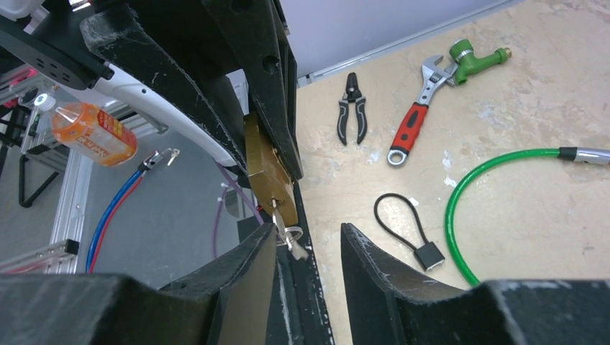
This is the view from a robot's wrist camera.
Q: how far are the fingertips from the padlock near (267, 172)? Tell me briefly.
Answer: Measured from the fingertips, the padlock near (267, 172) is 3.4 cm away.
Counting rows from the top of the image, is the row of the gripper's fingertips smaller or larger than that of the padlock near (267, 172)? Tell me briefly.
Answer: The row number is larger for the gripper's fingertips.
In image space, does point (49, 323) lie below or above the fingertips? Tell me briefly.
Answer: Point (49, 323) appears below the fingertips in the photo.
